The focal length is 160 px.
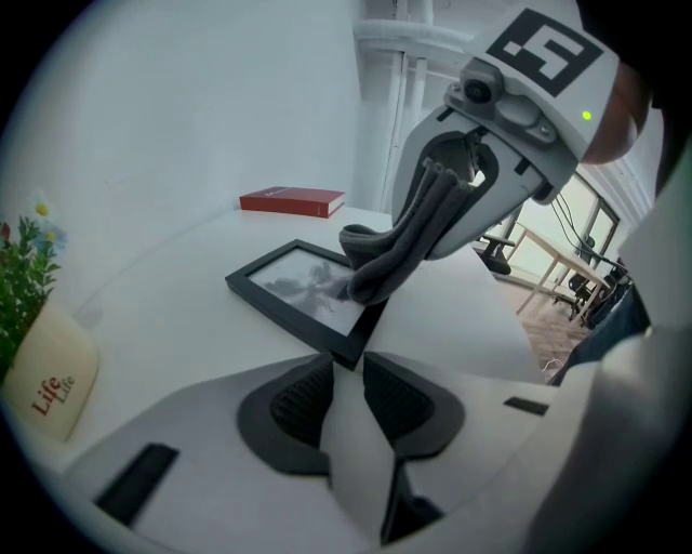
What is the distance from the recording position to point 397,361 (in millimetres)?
88

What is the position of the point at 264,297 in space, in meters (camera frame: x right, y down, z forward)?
(-0.074, 0.020, 0.135)

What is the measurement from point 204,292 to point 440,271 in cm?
30.0

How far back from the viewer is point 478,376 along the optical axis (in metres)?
0.097

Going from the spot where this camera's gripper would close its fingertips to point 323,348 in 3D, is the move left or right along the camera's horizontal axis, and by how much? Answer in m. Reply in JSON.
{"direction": "left", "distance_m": 0.025}

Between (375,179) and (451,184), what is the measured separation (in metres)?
1.525

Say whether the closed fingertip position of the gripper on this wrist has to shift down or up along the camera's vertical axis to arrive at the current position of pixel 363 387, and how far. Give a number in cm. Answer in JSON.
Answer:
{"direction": "down", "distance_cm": 2.0}

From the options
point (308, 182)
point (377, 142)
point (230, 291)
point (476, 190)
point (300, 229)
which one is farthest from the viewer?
point (377, 142)

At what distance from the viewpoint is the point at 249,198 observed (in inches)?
14.13

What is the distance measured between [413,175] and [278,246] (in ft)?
0.654

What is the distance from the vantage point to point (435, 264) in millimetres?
234

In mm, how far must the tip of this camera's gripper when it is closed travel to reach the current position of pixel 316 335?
32

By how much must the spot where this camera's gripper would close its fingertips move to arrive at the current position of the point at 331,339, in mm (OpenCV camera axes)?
(-20, -8, 0)

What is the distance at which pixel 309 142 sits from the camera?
62.4cm

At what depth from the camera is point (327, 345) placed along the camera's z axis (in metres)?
0.106

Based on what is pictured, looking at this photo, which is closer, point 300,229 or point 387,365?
point 387,365

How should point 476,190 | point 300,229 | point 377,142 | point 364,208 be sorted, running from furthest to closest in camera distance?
point 364,208 > point 377,142 > point 300,229 > point 476,190

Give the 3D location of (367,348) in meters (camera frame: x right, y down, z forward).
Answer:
(0.014, 0.056, 0.115)

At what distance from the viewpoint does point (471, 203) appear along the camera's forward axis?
0.087 meters

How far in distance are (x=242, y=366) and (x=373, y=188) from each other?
1617 millimetres

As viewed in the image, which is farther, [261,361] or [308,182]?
[308,182]

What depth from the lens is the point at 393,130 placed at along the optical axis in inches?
42.71

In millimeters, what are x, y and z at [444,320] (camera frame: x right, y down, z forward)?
(96, 46, 144)

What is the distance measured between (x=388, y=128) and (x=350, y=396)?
168.1 cm

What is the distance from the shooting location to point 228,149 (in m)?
0.294

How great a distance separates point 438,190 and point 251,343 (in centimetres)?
17.1

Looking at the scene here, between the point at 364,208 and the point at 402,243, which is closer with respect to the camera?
the point at 402,243
